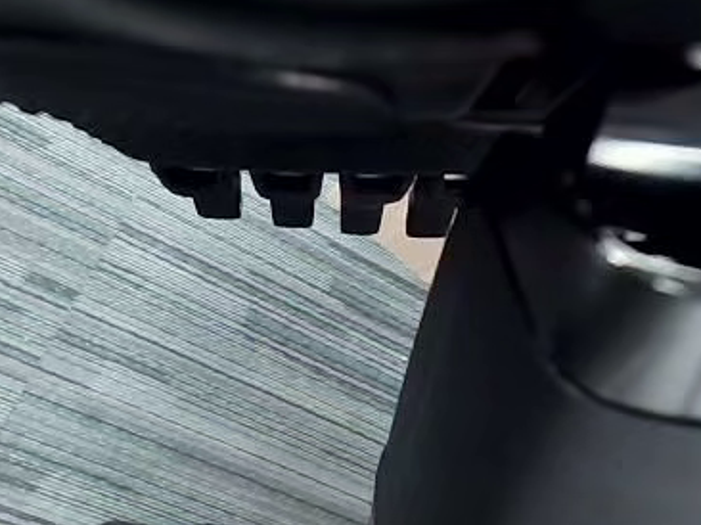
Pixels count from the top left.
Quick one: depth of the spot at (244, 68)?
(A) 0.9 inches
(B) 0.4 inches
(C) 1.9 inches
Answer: (C) 1.9 inches
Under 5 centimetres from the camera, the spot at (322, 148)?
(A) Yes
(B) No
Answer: (B) No
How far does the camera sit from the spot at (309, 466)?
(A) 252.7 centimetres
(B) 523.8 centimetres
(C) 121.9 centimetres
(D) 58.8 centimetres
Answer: (D) 58.8 centimetres
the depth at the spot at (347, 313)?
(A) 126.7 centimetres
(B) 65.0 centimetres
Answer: (B) 65.0 centimetres
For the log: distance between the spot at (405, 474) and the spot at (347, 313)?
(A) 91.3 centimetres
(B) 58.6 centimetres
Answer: (B) 58.6 centimetres
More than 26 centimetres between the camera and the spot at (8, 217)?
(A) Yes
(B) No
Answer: (A) Yes
